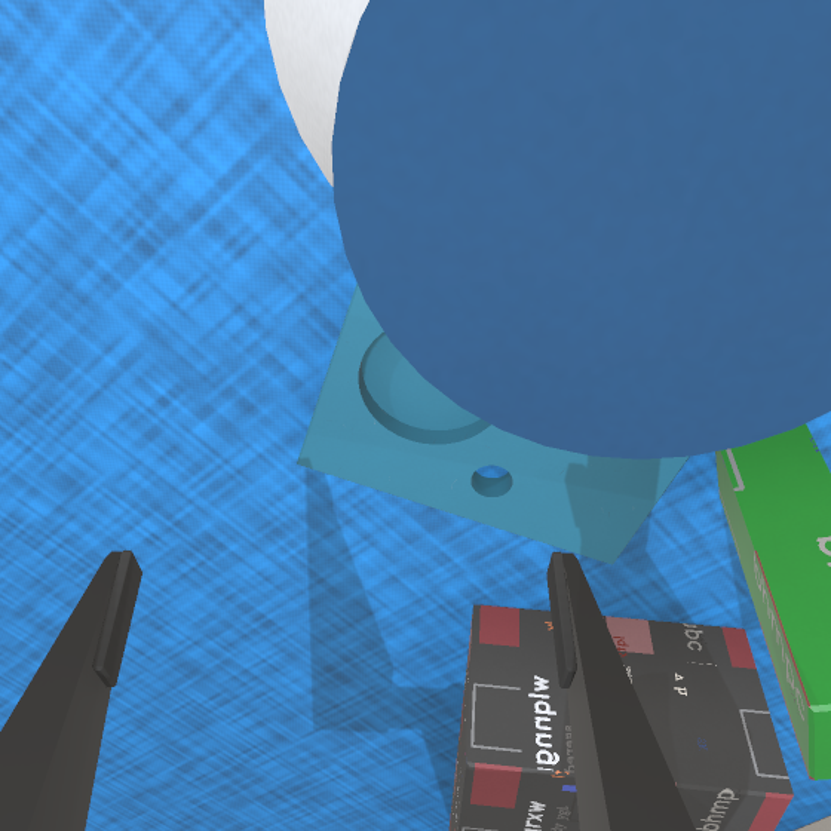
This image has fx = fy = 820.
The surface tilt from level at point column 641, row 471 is 0°.
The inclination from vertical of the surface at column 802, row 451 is 0°.
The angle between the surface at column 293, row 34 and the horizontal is 61°.
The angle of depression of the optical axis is 54°.
